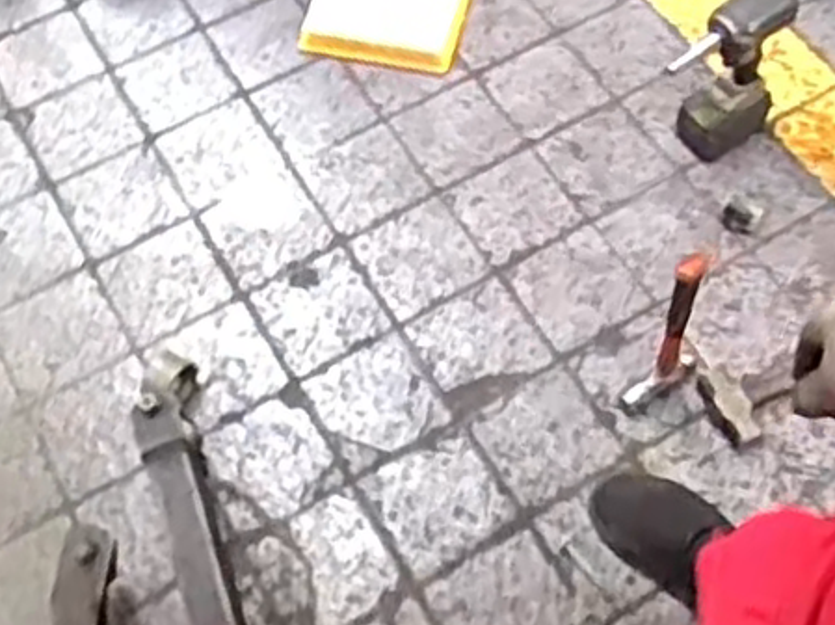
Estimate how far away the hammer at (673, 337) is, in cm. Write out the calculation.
Opposite edges: (708, 255), (636, 415)
Physical span across the view ≈ 20.3 cm
Span in the image = √((708 − 636)² + (415 − 255)²) = 175 px
Focal length ≈ 1230 px
Depth = focal length × physical span ÷ span in the image = 1230 × 20.3 ÷ 175 = 142.7 cm
